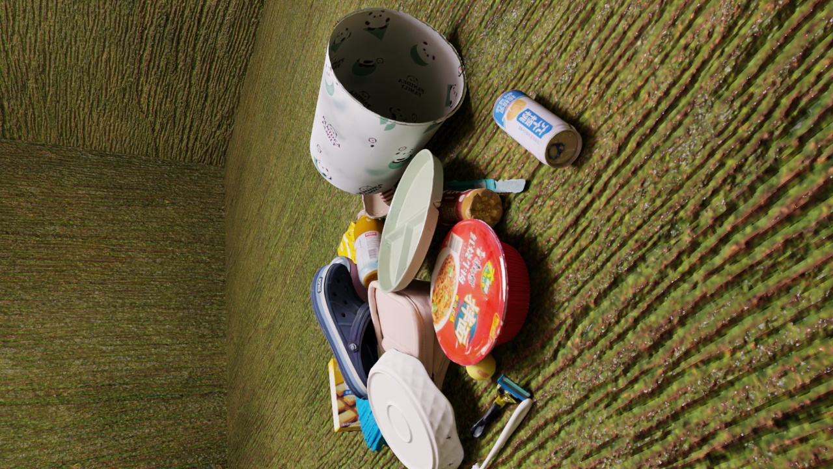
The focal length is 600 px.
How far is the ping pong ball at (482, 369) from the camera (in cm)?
80.8
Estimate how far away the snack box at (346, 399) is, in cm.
116.7
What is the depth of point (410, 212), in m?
0.91
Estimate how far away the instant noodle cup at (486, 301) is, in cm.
79.6
